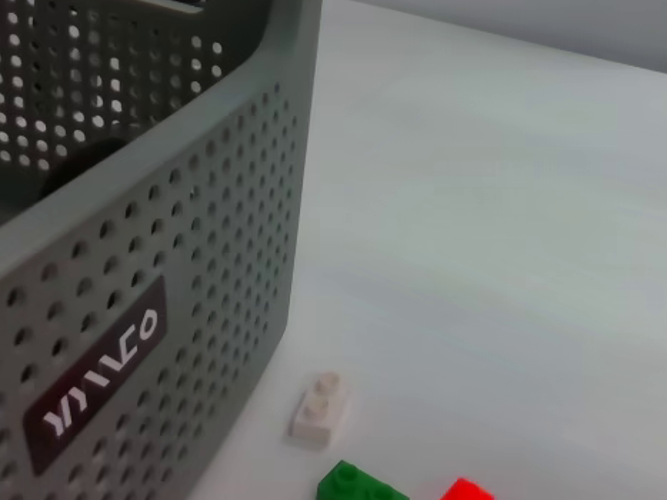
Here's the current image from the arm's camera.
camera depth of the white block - 350 mm
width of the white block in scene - 17 mm
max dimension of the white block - 32 mm
